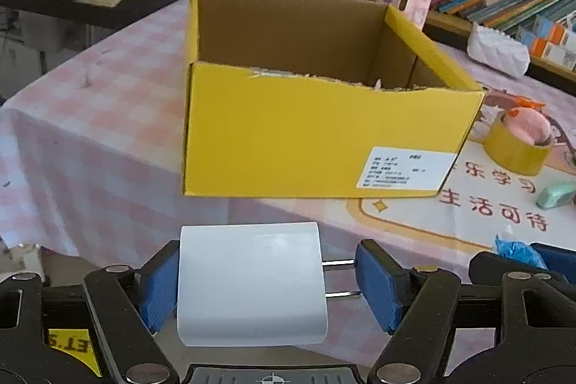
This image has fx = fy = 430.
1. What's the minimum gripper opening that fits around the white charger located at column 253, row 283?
About 4.4 cm across.
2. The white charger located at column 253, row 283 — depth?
The depth is 12.4 cm.
